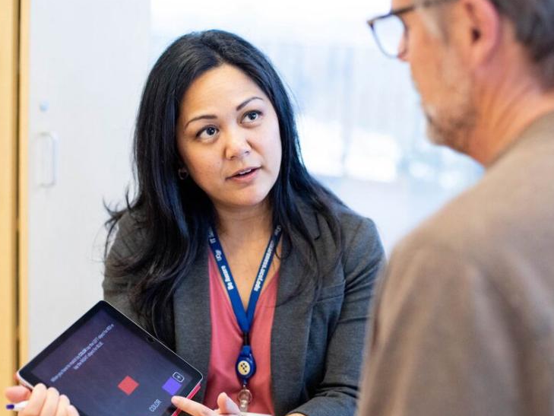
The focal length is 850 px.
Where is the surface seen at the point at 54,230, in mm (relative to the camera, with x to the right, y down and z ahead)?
(-597, 61, 2300)

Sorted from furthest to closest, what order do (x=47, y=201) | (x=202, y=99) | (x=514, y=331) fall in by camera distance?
(x=47, y=201) → (x=202, y=99) → (x=514, y=331)

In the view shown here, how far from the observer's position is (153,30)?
257 centimetres

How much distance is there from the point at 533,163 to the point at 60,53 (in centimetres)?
170

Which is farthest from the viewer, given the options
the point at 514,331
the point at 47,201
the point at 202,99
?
the point at 47,201

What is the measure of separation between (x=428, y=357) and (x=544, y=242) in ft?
0.47

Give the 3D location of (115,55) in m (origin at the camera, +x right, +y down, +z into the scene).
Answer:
(-0.44, -0.42, 2.36)

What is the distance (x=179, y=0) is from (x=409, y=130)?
0.79 m

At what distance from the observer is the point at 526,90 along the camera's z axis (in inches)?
32.7

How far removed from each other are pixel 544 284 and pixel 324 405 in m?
0.92

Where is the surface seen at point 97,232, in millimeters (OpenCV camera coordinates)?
(-503, 68, 2402)

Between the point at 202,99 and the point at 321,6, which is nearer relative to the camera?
the point at 202,99

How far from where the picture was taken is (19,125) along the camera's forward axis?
7.29ft

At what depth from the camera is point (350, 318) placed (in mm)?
1639

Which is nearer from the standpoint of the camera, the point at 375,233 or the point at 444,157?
the point at 375,233

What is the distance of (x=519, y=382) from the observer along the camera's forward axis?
727 mm

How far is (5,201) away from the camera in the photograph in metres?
2.25

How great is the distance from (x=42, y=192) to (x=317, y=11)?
34.8 inches

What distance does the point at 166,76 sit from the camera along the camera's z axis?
162 cm

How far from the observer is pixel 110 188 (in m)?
2.42

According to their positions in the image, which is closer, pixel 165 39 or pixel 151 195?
pixel 151 195

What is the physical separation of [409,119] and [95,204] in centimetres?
90

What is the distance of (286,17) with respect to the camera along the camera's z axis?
2.37m
